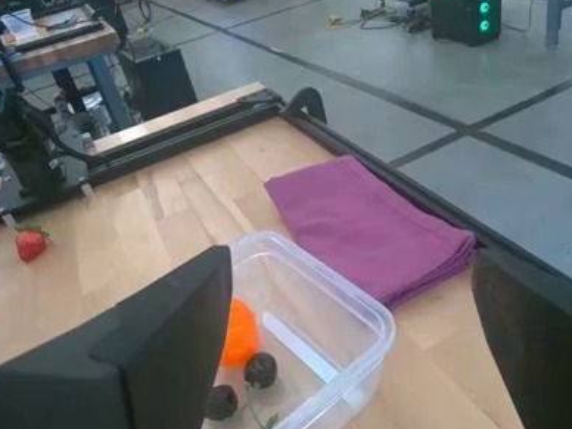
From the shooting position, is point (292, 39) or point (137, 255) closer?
point (137, 255)

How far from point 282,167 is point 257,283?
24.6 centimetres

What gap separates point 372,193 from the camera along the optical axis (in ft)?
1.660

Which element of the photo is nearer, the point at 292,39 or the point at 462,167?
the point at 462,167

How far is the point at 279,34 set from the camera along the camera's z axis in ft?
14.502

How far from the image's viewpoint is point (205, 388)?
3.63 inches

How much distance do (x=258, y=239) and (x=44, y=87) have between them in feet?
10.361

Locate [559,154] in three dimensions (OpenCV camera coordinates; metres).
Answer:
(1.179, -0.260, 1.981)

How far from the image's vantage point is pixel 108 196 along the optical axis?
0.674 metres

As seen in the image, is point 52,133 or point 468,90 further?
point 468,90

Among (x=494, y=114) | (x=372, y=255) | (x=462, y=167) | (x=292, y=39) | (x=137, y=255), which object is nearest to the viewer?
(x=372, y=255)

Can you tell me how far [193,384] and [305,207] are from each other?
1.429ft

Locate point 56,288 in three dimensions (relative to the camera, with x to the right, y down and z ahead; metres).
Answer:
(-0.245, 0.079, 0.527)

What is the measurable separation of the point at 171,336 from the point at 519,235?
1788 millimetres

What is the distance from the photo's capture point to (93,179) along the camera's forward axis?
70.4 cm

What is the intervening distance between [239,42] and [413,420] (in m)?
4.538

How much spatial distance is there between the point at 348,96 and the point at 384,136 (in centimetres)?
61.1

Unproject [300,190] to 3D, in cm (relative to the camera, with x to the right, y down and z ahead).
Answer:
(1.6, -2.7, 53.6)

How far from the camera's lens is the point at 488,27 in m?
3.094

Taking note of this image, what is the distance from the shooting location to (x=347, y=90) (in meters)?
3.034

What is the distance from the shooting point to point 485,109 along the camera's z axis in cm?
243.2

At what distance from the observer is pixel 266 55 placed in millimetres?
3995

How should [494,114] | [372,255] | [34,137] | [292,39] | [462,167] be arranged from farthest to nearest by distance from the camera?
[292,39] → [494,114] → [462,167] → [34,137] → [372,255]
